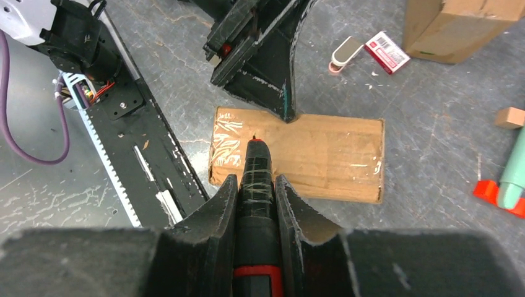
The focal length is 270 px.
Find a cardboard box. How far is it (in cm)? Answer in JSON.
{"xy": [327, 148], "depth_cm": 24.9}
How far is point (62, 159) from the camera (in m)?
0.460
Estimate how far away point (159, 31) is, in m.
0.503
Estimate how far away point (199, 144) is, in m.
0.463
